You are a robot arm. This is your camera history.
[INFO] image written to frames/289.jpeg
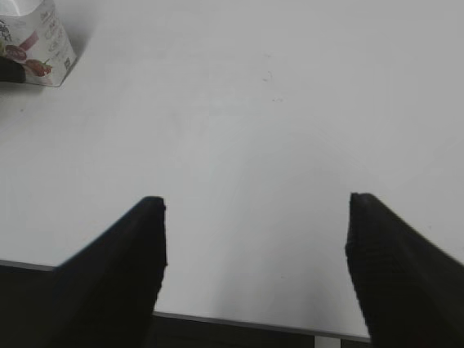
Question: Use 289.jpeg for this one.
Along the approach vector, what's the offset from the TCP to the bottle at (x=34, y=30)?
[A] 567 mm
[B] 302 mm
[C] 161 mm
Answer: [B]

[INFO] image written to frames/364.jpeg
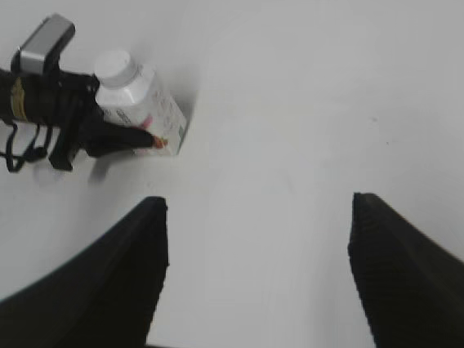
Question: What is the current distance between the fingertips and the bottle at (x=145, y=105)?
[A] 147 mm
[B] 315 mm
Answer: [B]

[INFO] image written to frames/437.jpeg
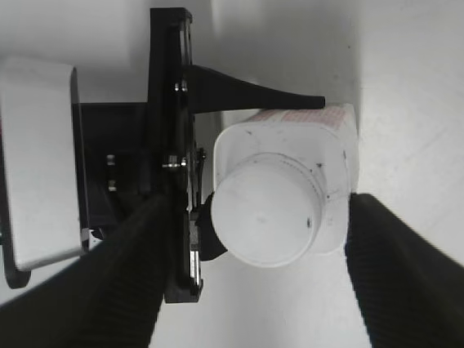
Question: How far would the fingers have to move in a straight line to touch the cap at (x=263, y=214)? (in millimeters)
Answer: 14 mm

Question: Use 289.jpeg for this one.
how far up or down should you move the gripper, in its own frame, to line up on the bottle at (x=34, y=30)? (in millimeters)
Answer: up by 9 mm

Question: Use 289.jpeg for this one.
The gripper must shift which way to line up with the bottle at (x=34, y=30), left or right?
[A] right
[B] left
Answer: [B]

